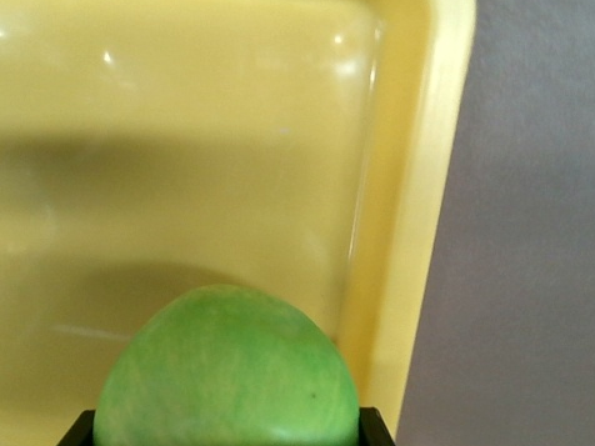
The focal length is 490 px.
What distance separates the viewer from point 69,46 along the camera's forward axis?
0.587ft

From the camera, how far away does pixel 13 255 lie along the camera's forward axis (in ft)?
0.65

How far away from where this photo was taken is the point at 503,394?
21.3 centimetres

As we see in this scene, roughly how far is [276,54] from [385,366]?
0.393 feet

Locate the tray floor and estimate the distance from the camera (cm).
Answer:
(111, 195), 19.1 cm

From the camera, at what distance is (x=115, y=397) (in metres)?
0.13

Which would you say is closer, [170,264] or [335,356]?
[335,356]

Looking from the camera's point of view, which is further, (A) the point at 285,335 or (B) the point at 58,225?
(B) the point at 58,225

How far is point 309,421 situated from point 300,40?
0.13 metres

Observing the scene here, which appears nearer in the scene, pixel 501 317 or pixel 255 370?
pixel 255 370

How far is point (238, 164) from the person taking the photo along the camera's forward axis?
7.36 inches

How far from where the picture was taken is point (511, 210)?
7.67 inches

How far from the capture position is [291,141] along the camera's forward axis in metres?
0.18

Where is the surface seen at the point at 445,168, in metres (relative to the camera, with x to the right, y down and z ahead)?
(0.047, -0.017, 0.160)

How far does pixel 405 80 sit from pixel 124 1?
10.5 centimetres

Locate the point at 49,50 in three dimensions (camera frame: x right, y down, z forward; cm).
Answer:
(-9.4, -6.5, 17.9)

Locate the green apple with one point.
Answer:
(225,414)

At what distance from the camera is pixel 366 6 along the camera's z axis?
17.2 centimetres

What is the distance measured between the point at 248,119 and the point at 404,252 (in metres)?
0.08
